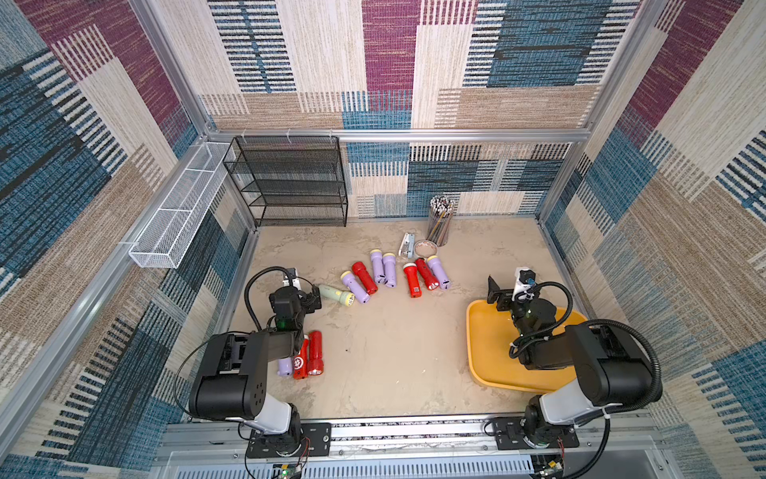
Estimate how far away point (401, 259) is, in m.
1.098
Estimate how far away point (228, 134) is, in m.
0.936
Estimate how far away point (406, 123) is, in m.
0.956
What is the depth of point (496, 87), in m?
0.864
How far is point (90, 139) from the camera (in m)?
0.584
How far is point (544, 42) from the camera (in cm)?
77.9
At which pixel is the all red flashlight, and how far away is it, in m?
(358, 268), 1.049 m
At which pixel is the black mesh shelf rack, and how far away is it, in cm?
(284, 181), 111.3 cm
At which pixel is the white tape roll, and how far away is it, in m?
(424, 248), 1.128 m
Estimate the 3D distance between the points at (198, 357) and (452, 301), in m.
0.802
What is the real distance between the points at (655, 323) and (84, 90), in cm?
133.9
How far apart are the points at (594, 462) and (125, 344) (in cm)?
109.0
